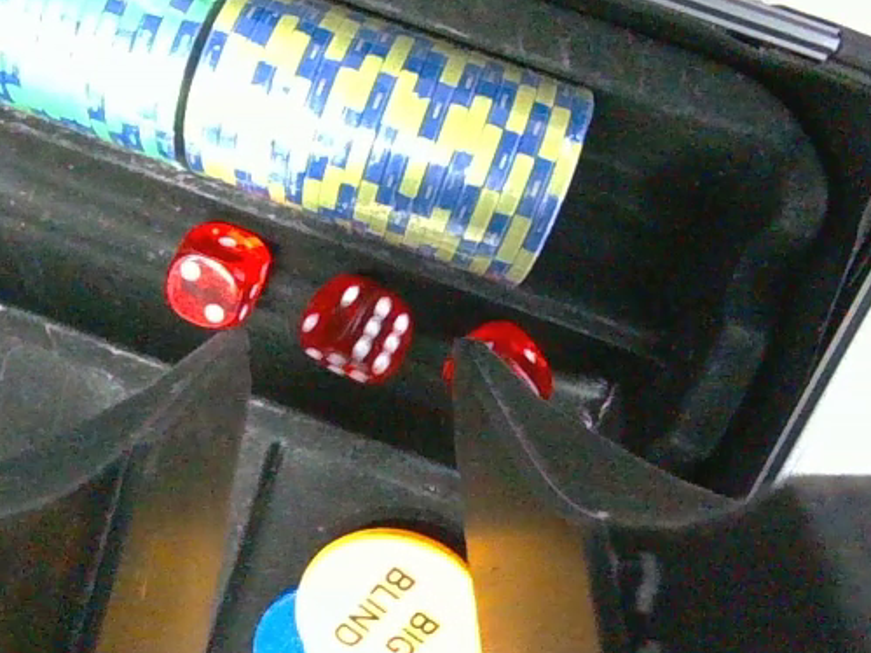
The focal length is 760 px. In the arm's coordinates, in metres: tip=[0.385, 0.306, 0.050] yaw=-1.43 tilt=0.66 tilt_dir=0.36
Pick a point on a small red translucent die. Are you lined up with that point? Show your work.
Small red translucent die: pixel (222, 259)
Where the gripper would land if lowered straight down: (358, 334)
Offset right in the picture ≈ -0.028 m
Offset up in the picture ≈ 0.015 m
Picture right, in the arm's axes = (cos(yaw), sin(yaw)) = (cos(-1.43), sin(-1.43)) = (0.140, -0.990)
Picture up, in the arm's axes = (-sin(yaw), cos(yaw)) = (0.990, 0.140)
Move = offset right × picture right + offset up × picture up = -0.028 × (0.140, -0.990) + 0.015 × (0.990, 0.140) = (0.011, 0.030) m
Goal = tip + move = (0.385, 0.306) + (0.011, 0.030) = (0.396, 0.336) m
Distance to move = √(0.011² + 0.030²) = 0.032 m
Lined up (within 0.02 m)? 0.032 ≥ 0.02, so no
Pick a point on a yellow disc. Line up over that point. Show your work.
Yellow disc: pixel (386, 599)
Where the gripper would land if lowered straight down: (358, 334)
Offset right in the picture ≈ 0.005 m
Offset up in the picture ≈ -0.073 m
Picture right, in the arm's axes = (cos(yaw), sin(yaw)) = (cos(-1.43), sin(-1.43)) = (0.140, -0.990)
Picture up, in the arm's axes = (-sin(yaw), cos(yaw)) = (0.990, 0.140)
Move = offset right × picture right + offset up × picture up = 0.005 × (0.140, -0.990) + (-0.073) × (0.990, 0.140) = (-0.072, -0.015) m
Goal = tip + move = (0.385, 0.306) + (-0.072, -0.015) = (0.313, 0.291) m
Distance to move = √((-0.072)² + (-0.015)²) = 0.074 m
Lined up already (within 0.02 m)? 0.074 ≥ 0.02, so no
